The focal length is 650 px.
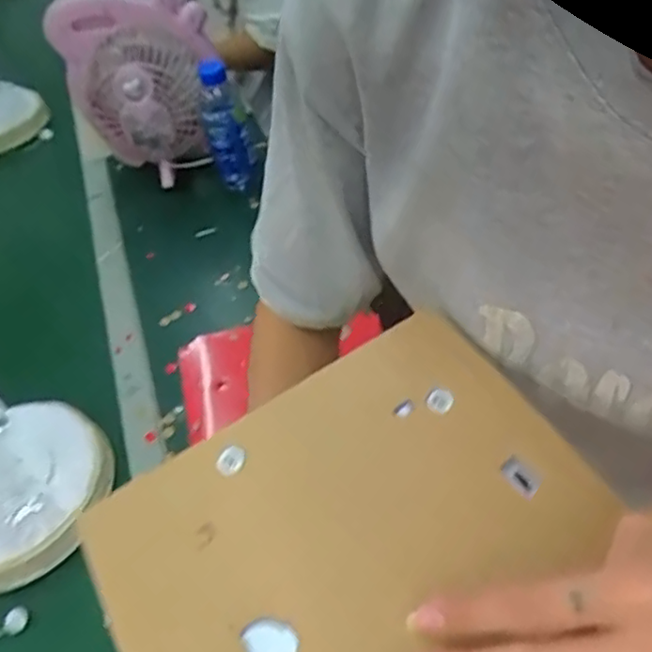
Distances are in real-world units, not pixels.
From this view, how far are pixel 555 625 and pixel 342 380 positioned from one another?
6.32 inches

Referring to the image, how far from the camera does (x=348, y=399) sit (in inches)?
13.78

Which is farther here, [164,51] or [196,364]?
[164,51]

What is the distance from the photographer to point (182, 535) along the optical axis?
31.1cm

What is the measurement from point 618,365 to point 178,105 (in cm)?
87.0

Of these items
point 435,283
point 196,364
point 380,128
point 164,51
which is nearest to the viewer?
point 380,128

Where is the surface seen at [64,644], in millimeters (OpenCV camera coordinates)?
(-266, 324, 665)

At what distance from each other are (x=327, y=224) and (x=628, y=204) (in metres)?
0.186

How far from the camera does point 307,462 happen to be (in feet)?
1.099

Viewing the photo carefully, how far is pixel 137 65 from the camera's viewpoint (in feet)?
3.116

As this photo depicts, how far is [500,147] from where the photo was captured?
0.884ft

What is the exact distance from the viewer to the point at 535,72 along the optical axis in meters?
0.242

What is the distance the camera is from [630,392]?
0.316m

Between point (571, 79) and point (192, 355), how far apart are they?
0.658 m

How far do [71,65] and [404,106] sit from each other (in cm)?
80.4

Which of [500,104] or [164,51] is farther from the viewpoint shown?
[164,51]

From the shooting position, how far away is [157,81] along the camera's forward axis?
952 mm

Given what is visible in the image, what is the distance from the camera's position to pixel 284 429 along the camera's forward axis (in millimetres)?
344

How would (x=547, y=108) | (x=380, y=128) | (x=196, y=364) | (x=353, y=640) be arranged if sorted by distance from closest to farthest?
(x=547, y=108), (x=353, y=640), (x=380, y=128), (x=196, y=364)

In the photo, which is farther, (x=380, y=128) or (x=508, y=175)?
(x=380, y=128)

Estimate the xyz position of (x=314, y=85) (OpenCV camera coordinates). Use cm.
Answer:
(-0.6, -11.9, 32.3)

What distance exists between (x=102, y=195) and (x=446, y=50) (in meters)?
0.963

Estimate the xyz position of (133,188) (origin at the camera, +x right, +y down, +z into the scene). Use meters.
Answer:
(-0.313, -0.224, 1.067)
